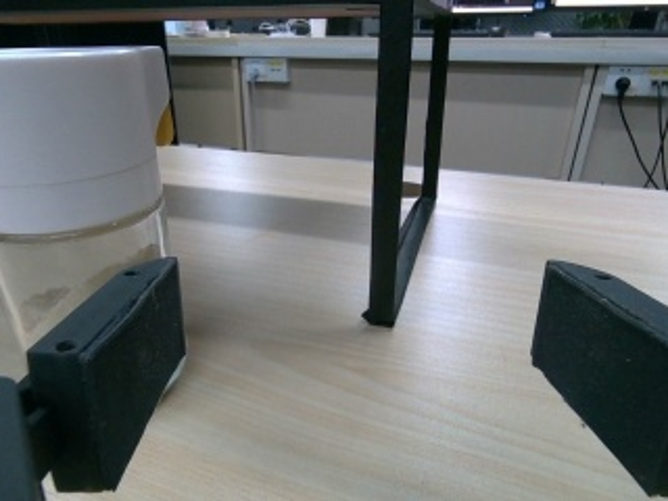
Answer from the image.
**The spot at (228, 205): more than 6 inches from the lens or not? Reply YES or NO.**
YES

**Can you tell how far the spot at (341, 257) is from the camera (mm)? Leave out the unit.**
286

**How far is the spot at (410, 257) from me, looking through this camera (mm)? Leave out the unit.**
278

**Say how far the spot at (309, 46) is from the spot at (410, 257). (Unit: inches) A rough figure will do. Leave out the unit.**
52

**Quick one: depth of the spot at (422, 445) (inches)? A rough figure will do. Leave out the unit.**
6

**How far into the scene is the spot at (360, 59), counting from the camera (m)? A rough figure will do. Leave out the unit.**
1.42

